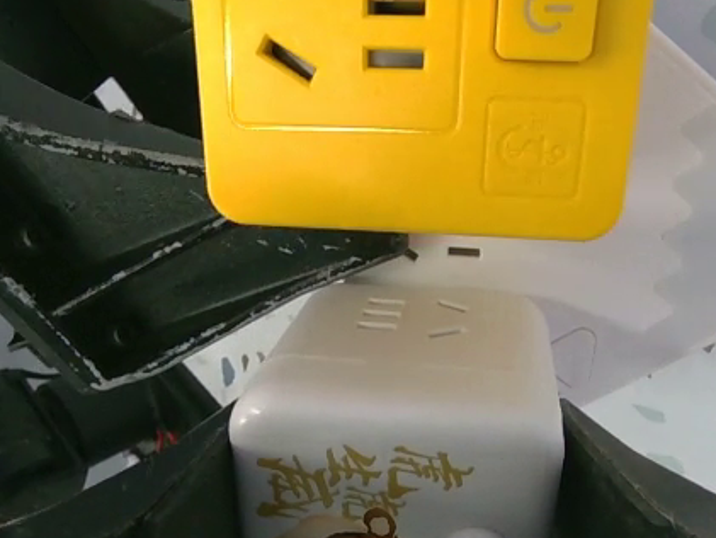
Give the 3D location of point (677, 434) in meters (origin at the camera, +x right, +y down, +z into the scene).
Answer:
(0.111, 0.057, 0.220)

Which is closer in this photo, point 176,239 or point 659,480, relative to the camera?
point 659,480

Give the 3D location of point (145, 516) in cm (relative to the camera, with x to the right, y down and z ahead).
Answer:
(-2.6, 3.1, 8.2)

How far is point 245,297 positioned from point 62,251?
0.04 metres

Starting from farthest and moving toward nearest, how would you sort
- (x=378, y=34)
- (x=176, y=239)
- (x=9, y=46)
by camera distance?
1. (x=9, y=46)
2. (x=176, y=239)
3. (x=378, y=34)

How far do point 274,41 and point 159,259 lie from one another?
71 mm

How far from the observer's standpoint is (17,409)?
387mm

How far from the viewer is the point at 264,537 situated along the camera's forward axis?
4.52 inches

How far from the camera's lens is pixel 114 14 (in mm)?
187

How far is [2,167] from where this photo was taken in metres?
0.14

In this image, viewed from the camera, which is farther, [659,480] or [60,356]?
[60,356]

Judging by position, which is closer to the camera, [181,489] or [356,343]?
[181,489]

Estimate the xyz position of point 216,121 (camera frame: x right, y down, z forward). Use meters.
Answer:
(-0.019, -0.020, 0.097)

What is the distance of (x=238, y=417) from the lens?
0.11m

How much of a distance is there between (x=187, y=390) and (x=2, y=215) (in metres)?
0.32

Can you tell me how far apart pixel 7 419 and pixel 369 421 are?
34.3 cm

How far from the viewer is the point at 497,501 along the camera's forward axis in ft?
0.34

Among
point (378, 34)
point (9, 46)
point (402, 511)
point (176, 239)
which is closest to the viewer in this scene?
point (378, 34)

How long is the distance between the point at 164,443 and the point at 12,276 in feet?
1.12

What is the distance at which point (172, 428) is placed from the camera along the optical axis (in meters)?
0.45

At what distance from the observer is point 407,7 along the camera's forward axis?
0.287ft

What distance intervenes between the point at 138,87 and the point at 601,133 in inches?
5.82

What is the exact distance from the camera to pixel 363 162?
0.09 m
